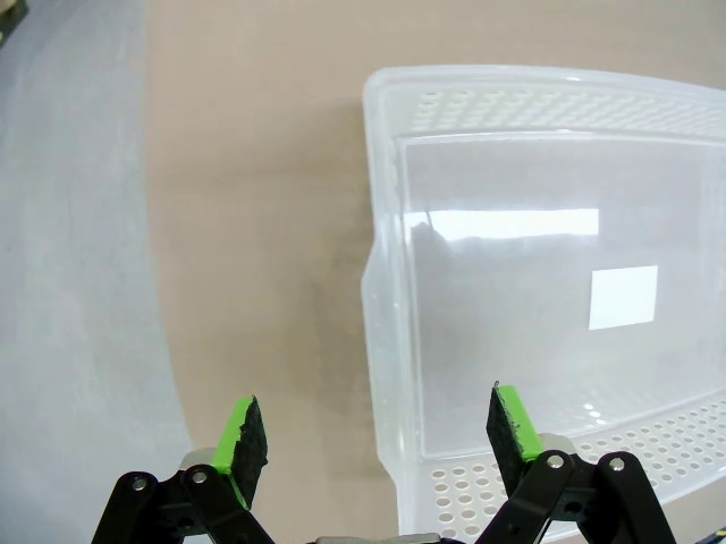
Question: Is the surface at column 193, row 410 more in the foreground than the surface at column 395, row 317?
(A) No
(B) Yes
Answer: A

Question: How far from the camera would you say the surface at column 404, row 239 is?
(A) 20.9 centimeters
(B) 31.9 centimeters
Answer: A

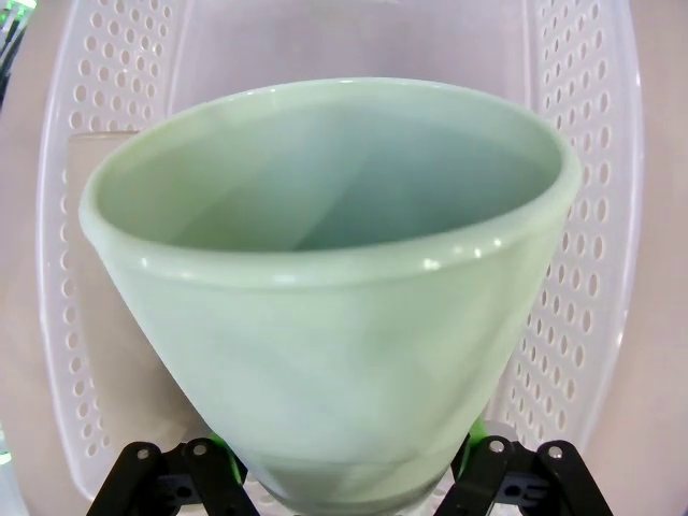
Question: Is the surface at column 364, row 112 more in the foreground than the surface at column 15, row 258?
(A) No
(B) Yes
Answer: B

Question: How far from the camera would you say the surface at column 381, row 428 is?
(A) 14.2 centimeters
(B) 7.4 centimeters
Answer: B

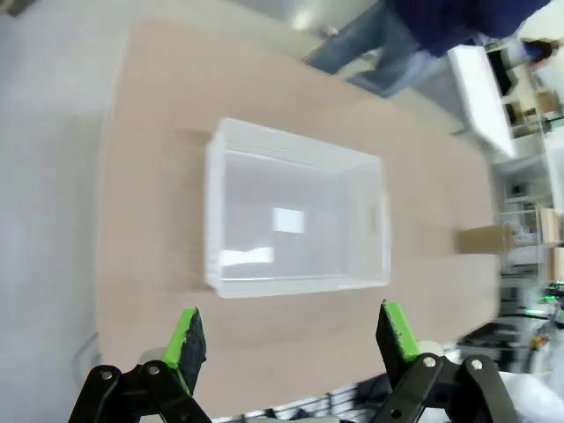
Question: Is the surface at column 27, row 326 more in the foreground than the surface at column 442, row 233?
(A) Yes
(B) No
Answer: B

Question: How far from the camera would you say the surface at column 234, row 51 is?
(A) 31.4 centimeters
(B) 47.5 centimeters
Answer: B

